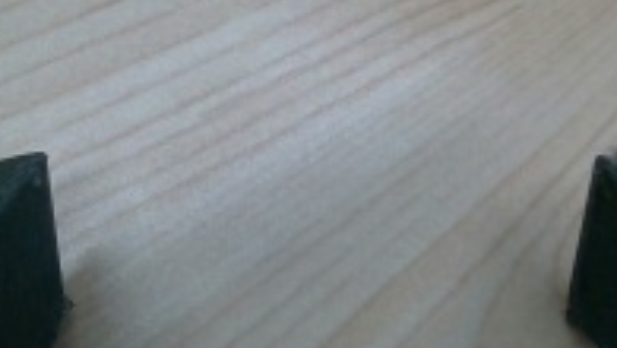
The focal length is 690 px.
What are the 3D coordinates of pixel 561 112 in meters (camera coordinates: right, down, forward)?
(0.044, -0.011, 0.124)

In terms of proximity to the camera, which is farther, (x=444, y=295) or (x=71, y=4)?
(x=71, y=4)

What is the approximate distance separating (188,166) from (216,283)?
0.022 m

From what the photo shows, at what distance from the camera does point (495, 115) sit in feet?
0.402

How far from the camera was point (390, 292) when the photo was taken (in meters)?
0.109

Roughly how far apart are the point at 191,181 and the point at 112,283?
0.070 ft

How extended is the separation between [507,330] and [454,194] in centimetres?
2.4

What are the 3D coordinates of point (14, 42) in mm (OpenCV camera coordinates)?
(-54, -24, 125)

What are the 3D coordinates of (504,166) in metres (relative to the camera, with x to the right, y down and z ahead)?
(0.033, -0.001, 0.119)

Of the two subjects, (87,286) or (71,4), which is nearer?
(87,286)

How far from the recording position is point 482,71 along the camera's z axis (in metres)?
0.127

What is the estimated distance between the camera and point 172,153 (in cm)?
11.8

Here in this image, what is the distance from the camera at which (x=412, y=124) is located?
4.76 inches

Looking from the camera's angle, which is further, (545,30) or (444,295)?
(545,30)

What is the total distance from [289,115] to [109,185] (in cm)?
3.3

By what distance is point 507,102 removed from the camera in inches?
4.89

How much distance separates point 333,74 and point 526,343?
56 mm

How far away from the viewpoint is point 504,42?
0.130 m

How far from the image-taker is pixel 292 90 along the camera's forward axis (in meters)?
0.123

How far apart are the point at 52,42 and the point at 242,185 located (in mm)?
45

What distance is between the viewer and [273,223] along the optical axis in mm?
113
